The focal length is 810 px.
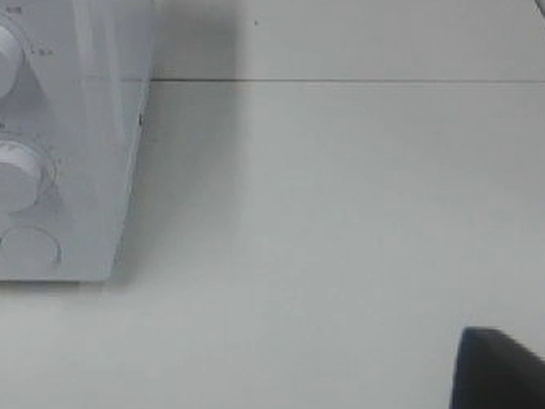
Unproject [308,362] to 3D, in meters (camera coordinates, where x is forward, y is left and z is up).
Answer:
(0.464, -0.020, -0.088)

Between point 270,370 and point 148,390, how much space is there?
68 mm

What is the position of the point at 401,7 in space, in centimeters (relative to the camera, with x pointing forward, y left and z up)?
(75.5, -11.8, 18.2)

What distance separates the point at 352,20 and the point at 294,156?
0.660 feet

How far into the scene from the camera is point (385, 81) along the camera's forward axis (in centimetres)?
66.7

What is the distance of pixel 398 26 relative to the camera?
28.69 inches

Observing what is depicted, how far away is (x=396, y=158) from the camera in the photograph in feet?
1.963

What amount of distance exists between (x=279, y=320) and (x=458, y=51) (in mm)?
329

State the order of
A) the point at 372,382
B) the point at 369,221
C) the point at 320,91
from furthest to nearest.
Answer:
the point at 320,91 → the point at 369,221 → the point at 372,382

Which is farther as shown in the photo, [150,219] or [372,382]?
[150,219]

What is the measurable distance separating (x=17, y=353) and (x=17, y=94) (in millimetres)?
159

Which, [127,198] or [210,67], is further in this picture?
[210,67]

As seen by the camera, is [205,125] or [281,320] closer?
[281,320]

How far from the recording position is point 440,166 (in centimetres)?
59.1

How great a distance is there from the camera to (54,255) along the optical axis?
0.477 meters

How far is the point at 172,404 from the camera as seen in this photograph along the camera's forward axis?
1.449 ft

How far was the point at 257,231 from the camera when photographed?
1.779ft

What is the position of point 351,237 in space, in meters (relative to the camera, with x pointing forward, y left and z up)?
(0.538, -0.051, -0.022)

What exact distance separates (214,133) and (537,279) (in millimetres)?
249

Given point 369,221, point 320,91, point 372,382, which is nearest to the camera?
point 372,382

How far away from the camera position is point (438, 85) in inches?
26.07

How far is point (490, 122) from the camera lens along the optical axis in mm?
628

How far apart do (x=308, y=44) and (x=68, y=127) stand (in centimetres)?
34.1
